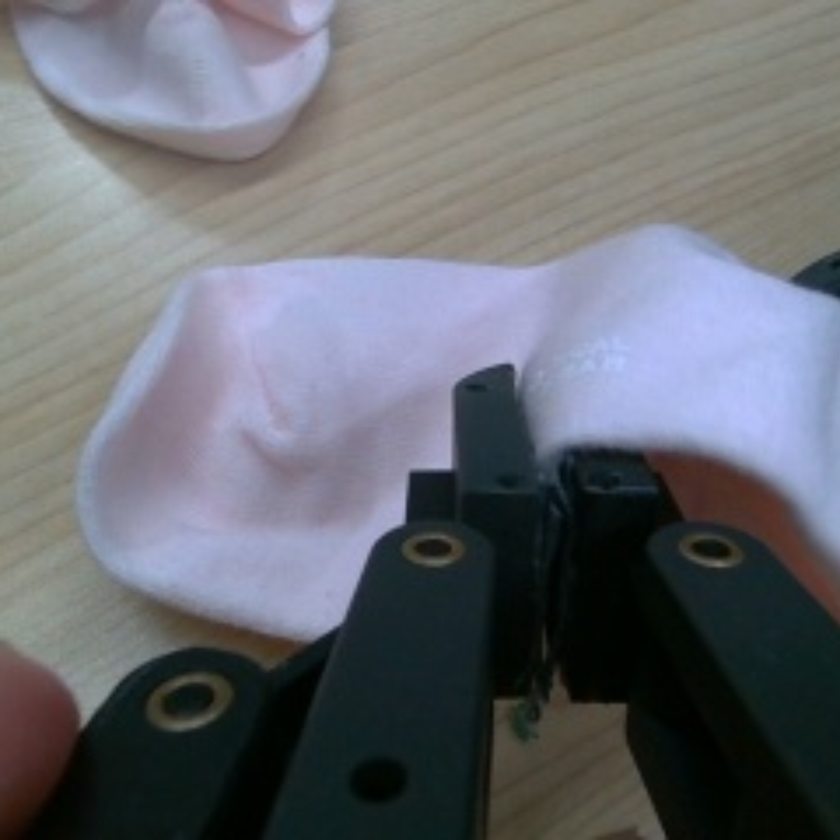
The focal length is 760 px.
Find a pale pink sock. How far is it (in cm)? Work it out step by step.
Pixel: (194, 75)
Edge pixels: (40, 80), (320, 80)
Size in pixels = 320 - 40 = 280 px
True size ≈ 5.9 cm
Depth = focal length × true size / size in pixels = 760 × 5.9 / 280 = 16.0 cm
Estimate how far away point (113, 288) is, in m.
0.14
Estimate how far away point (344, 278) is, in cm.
12.1
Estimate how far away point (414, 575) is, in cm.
6.8
